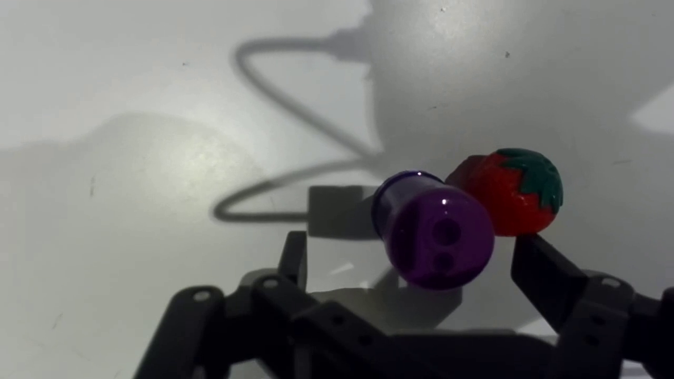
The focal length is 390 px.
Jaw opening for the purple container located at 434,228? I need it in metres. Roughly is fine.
0.04 metres

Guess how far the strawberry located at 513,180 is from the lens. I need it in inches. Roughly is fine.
7 inches

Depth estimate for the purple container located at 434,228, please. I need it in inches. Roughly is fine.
6 inches

